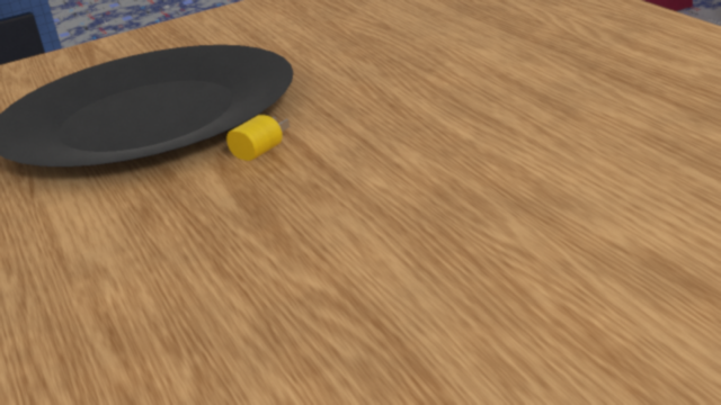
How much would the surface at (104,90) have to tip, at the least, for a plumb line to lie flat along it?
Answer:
Roughly 73°
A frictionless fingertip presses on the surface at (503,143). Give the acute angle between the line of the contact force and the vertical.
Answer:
Roughly 0°
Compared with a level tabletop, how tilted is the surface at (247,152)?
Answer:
Roughly 90°
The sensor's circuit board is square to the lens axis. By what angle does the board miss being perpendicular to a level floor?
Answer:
Roughly 27°
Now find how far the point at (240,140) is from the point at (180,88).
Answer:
Roughly 0.18 m
